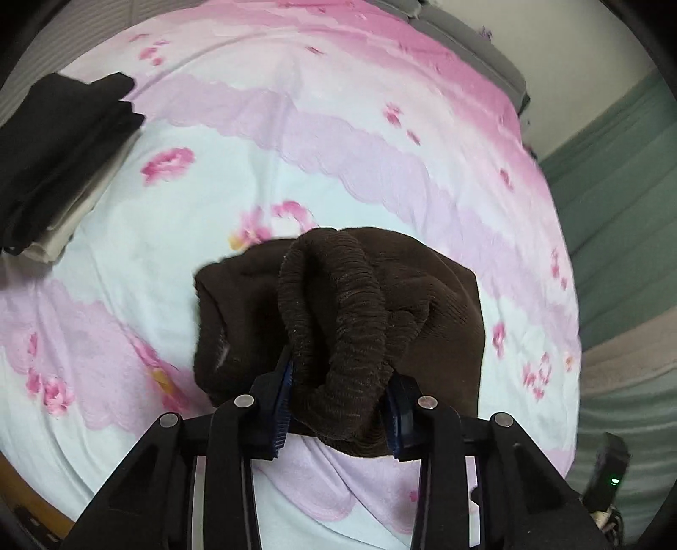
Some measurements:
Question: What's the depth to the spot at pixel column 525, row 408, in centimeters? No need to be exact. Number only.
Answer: 37

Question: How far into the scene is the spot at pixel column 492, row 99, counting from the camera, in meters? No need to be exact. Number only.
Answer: 0.79

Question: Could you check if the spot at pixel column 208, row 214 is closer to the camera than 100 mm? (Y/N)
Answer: N

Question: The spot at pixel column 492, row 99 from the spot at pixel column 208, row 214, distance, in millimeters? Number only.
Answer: 1277

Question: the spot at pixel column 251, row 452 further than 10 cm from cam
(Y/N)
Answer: N

